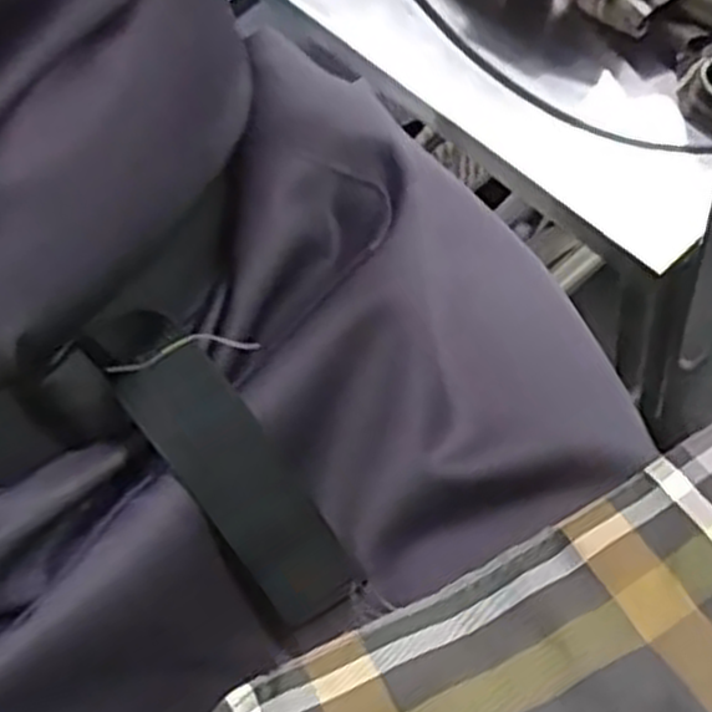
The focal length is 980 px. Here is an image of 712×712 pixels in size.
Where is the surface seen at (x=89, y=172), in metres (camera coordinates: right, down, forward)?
(-0.081, -0.056, 0.340)

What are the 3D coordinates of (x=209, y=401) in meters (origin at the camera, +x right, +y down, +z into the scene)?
(-0.047, 0.016, 0.345)

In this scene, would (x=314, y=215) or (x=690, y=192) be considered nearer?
(x=314, y=215)

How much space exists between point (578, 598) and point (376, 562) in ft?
0.49

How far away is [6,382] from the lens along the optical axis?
0.35 metres

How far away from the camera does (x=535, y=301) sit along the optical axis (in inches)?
16.17

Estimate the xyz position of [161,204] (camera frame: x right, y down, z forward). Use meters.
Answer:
(-0.064, -0.050, 0.364)

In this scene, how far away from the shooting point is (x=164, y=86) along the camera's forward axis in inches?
14.54

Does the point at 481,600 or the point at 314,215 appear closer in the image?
the point at 481,600

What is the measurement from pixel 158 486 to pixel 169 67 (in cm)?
14.5

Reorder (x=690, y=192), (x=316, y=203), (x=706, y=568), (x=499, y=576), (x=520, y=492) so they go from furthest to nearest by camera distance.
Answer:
(x=690, y=192)
(x=316, y=203)
(x=520, y=492)
(x=499, y=576)
(x=706, y=568)

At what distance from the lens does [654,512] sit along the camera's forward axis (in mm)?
222

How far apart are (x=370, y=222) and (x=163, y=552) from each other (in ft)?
0.49

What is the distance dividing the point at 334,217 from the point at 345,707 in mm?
234

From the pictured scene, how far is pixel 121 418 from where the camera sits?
0.38 meters

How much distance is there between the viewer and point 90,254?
1.125ft

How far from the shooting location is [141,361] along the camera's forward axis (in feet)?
1.15

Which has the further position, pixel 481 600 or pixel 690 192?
pixel 690 192

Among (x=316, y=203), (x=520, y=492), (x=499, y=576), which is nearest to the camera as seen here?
(x=499, y=576)

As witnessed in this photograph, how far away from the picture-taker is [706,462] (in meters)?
0.22

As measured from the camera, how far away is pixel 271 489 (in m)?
0.35

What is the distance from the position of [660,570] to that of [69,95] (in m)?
0.24

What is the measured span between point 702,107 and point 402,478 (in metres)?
0.42
